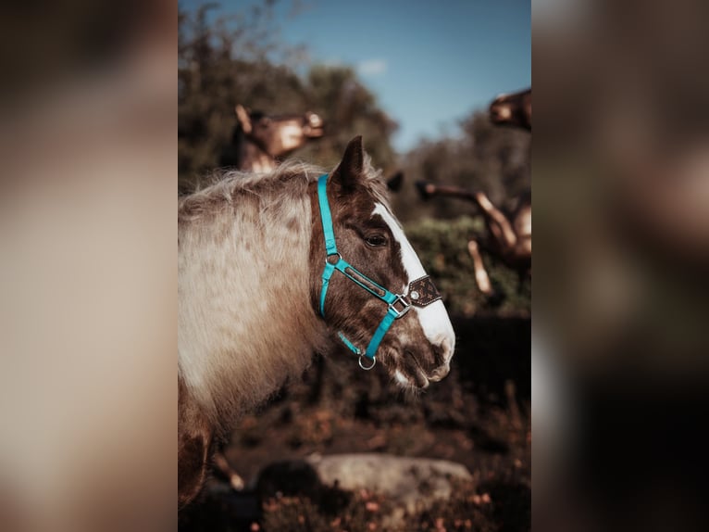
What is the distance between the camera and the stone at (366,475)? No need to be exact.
2.1 m
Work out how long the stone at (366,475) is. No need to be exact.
0.8 m
